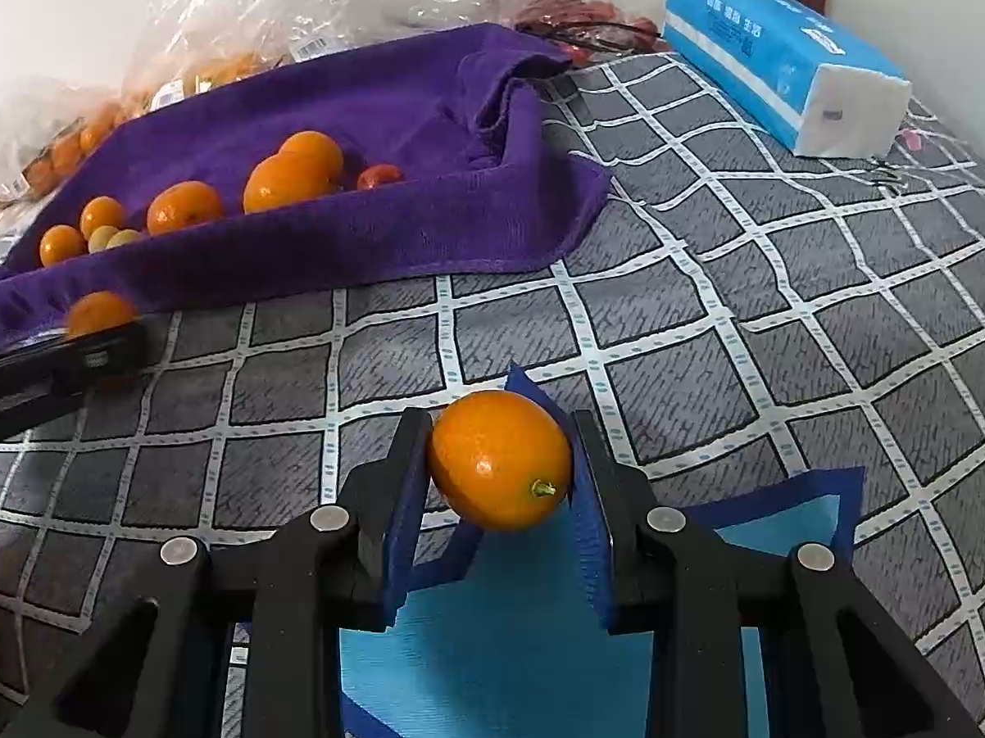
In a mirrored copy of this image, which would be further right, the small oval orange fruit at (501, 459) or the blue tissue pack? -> the small oval orange fruit
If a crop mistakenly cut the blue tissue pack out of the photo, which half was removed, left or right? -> right
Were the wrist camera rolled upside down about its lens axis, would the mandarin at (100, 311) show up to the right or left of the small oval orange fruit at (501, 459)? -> right
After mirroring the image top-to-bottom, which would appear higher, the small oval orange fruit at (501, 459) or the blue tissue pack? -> the small oval orange fruit
